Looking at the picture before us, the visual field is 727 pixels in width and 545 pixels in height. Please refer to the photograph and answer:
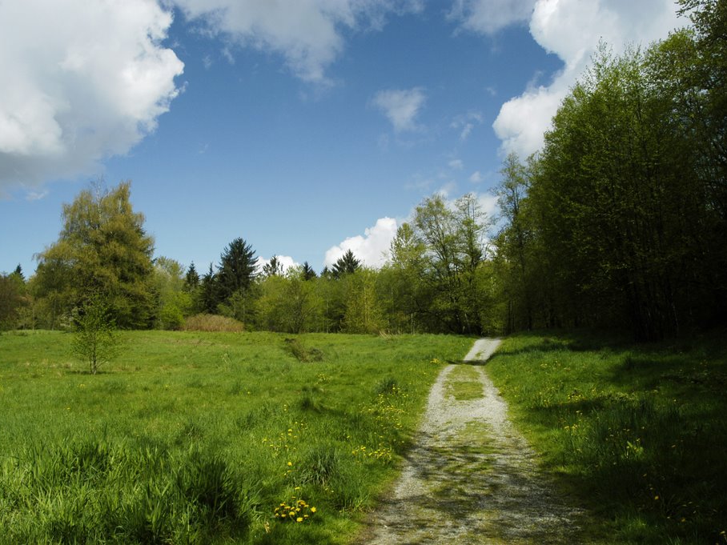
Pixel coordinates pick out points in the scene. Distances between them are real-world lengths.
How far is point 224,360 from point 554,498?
78.2ft

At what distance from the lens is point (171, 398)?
14497mm

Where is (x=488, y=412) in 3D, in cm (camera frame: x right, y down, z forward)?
(362, 406, 1276)

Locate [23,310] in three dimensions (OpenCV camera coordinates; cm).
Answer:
(-4531, 503, 5700)

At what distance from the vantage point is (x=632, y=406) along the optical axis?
31.1ft

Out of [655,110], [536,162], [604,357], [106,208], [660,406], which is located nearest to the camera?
[660,406]

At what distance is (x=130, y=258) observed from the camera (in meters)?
52.5

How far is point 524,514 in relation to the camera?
19.9ft

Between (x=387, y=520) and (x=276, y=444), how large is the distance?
10.4 ft

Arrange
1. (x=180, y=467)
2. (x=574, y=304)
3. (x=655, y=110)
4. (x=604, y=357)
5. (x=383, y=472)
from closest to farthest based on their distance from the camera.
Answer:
(x=180, y=467)
(x=383, y=472)
(x=604, y=357)
(x=655, y=110)
(x=574, y=304)

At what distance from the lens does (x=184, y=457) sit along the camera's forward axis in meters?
5.96

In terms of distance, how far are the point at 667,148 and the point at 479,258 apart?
29.0m

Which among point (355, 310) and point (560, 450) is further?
point (355, 310)

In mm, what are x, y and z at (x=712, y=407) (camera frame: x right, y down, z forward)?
(6901, 2685, 8842)

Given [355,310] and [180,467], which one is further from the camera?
[355,310]

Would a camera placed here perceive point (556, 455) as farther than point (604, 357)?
No

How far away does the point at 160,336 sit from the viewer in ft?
142

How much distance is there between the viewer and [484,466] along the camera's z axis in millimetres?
8123

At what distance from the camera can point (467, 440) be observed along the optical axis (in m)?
10.0

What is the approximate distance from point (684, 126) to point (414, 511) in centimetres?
2245

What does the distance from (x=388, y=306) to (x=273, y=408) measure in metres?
54.5

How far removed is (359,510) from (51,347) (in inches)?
1434

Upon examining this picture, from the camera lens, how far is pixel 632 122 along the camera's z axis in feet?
69.4
